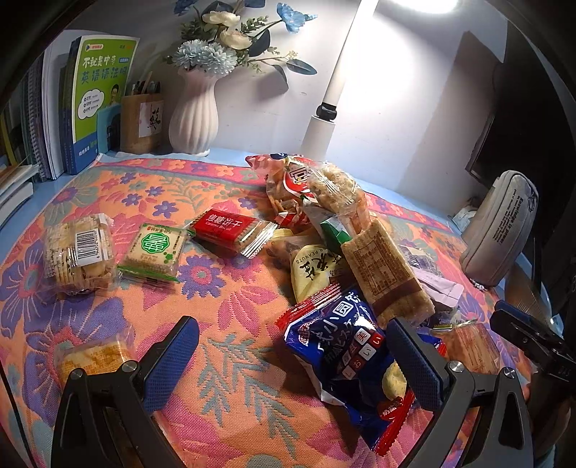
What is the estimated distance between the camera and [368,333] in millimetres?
113

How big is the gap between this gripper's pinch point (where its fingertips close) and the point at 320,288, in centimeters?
4.0

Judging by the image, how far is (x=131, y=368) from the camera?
6.1cm

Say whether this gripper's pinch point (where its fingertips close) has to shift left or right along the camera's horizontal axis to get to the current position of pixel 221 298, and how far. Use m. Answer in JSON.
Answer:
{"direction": "left", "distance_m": 0.050}

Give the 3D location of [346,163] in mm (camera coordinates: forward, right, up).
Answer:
(463, 129, 207)

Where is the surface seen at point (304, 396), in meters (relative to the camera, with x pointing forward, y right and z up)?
(0.119, 0.010, -0.089)

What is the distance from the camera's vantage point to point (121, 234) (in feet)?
0.55

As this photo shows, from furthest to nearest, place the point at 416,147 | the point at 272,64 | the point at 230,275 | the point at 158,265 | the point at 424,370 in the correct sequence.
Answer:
1. the point at 416,147
2. the point at 272,64
3. the point at 230,275
4. the point at 158,265
5. the point at 424,370

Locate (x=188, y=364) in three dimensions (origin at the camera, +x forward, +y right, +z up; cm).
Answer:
(11.4, -6.2, -6.7)

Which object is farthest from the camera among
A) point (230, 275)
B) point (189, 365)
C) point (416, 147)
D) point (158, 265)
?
point (416, 147)

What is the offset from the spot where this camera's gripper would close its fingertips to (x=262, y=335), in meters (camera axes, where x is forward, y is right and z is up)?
(0.015, -0.018, -0.021)

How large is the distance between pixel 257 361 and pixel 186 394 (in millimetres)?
51

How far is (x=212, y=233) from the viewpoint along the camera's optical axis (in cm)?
18.3

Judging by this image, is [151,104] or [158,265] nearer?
[158,265]

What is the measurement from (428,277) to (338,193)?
10.5 cm

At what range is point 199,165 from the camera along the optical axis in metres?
0.29

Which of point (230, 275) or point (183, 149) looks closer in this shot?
point (230, 275)

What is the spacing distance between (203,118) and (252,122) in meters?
0.12

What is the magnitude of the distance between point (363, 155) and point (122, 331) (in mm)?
520

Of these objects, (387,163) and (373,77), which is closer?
(373,77)

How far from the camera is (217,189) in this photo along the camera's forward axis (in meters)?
0.27

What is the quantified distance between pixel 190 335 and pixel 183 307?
4.8 centimetres

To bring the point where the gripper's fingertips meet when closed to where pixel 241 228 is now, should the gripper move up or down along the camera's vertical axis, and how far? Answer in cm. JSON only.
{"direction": "up", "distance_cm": 5.7}

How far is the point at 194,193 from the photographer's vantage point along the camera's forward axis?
249 mm

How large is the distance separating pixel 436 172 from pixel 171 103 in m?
0.65

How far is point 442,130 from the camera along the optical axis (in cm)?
38.8

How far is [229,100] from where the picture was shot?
13.92 inches
